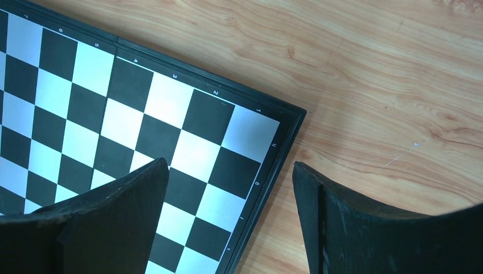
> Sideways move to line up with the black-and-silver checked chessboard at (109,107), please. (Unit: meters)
0.106 meters left
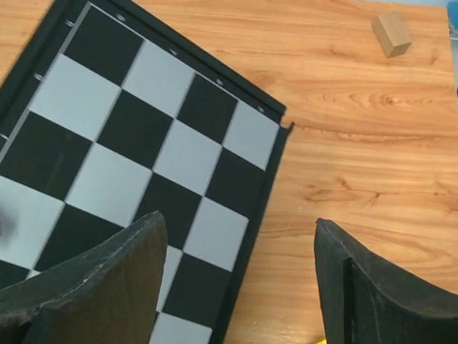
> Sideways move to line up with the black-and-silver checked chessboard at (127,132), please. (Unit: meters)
0.067 meters left
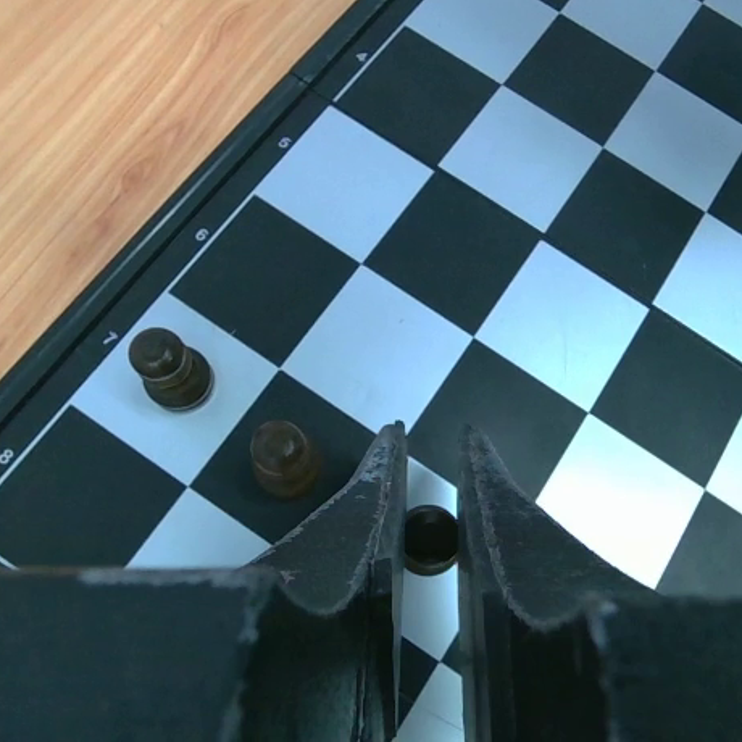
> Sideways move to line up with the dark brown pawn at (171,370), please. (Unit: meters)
0.056 meters left
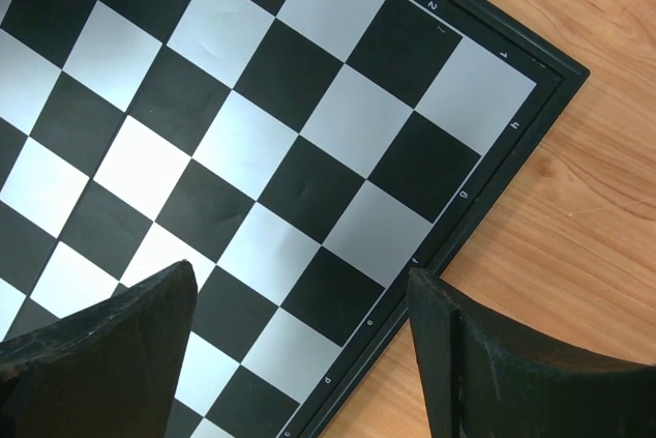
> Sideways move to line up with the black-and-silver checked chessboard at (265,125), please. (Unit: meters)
0.017 meters left
